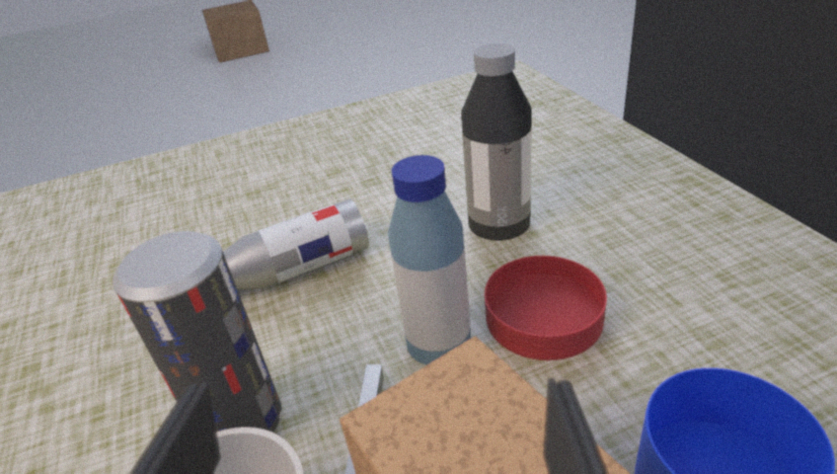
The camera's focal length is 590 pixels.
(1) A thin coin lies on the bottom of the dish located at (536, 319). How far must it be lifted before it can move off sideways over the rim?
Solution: 0.7 inches.
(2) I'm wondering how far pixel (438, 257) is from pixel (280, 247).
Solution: 6.5 inches.
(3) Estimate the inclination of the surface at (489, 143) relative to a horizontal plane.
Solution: 89 deg.
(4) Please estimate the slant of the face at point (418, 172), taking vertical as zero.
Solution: 90 deg.
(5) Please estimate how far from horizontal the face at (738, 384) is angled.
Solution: 90 deg.
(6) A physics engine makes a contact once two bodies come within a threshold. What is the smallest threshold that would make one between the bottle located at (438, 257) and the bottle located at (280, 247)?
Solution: 3.6 inches.
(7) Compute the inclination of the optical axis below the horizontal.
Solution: 36 deg.
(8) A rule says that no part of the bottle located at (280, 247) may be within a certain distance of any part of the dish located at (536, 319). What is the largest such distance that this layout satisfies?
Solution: 4.4 inches.
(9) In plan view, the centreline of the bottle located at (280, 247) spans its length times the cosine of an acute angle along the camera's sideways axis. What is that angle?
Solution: 27 deg.
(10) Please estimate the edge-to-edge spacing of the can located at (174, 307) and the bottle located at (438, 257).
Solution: 3.5 inches.
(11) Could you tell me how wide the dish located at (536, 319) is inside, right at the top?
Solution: 3.2 inches.
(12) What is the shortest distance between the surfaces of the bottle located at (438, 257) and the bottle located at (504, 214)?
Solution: 3.8 inches.
